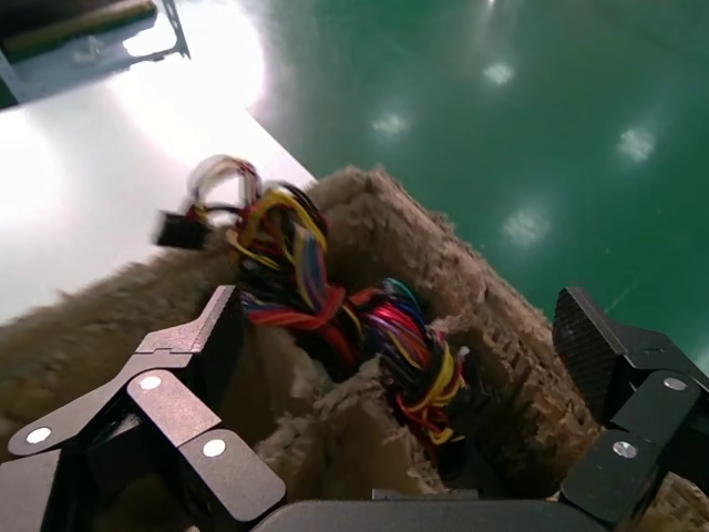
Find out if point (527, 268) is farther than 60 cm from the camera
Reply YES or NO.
YES
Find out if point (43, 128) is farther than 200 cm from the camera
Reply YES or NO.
NO
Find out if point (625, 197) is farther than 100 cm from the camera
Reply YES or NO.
YES
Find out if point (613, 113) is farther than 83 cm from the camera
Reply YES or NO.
YES
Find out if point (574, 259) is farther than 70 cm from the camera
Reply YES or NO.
YES
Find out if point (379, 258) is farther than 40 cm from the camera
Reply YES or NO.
NO
